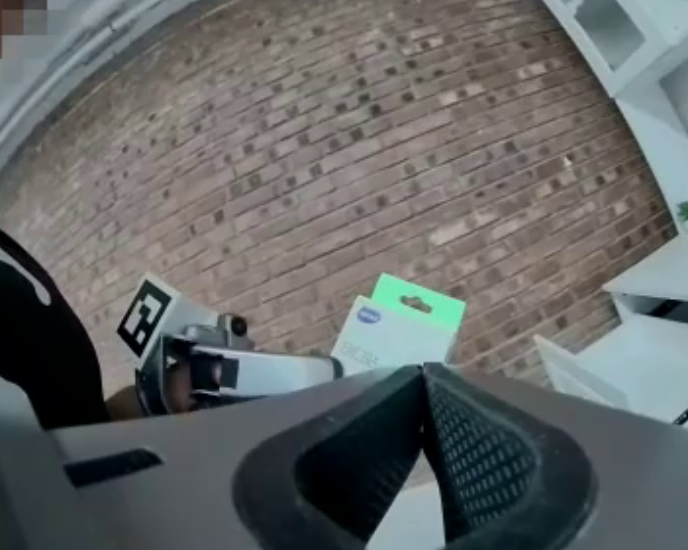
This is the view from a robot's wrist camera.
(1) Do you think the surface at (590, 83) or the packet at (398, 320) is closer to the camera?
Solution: the packet at (398, 320)
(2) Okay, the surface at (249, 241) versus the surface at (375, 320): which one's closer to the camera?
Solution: the surface at (375, 320)
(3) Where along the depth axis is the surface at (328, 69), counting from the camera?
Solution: 89.7cm
